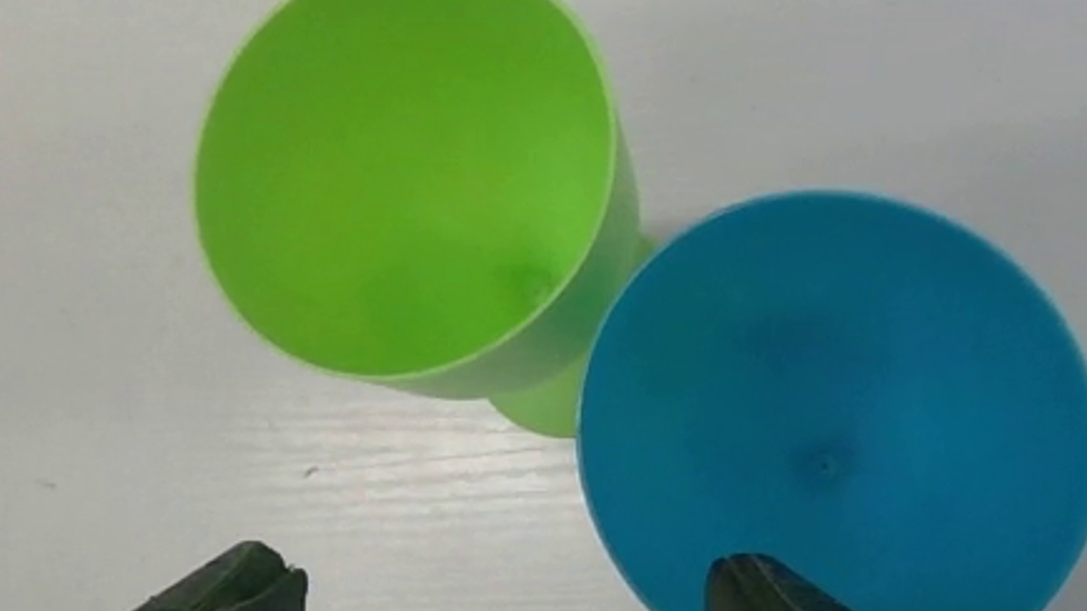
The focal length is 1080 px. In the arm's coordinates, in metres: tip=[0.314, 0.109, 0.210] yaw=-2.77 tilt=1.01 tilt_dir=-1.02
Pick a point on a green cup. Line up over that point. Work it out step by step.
Green cup: pixel (427, 249)
Spot straight below the gripper: (680, 563)
Gap right in the image: about -0.049 m
Gap up in the image: about 0.077 m
Image right, in the arm's axes = (cos(yaw), sin(yaw)) = (cos(-2.77), sin(-2.77)) = (-0.932, -0.363)
Image up, in the arm's axes = (-sin(yaw), cos(yaw)) = (0.363, -0.932)
Move = gap right * image right + gap up * image up = -0.049 * (-0.932, -0.363) + 0.077 * (0.363, -0.932) = (0.074, -0.054) m
New position = tip + move = (0.314, 0.109) + (0.074, -0.054) = (0.388, 0.055) m
Distance to move = sqrt(0.074^2 + (-0.054)^2) = 0.092 m
Lined up before moving (within 0.02 m)? 0.092 >= 0.02, so no
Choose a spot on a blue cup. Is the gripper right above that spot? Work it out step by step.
Blue cup: pixel (840, 416)
Spot straight below the gripper: (680, 563)
Gap right in the image: about 0.048 m
Gap up in the image: about 0.037 m
Image right, in the arm's axes = (cos(yaw), sin(yaw)) = (cos(-2.77), sin(-2.77)) = (-0.932, -0.363)
Image up, in the arm's axes = (-sin(yaw), cos(yaw)) = (0.363, -0.932)
Move = gap right * image right + gap up * image up = 0.048 * (-0.932, -0.363) + 0.037 * (0.363, -0.932) = (-0.031, -0.052) m
New position = tip + move = (0.314, 0.109) + (-0.031, -0.052) = (0.283, 0.057) m
Distance to move = sqrt((-0.031)^2 + (-0.052)^2) = 0.061 m
Lined up (within 0.02 m)? 0.061 >= 0.02, so no
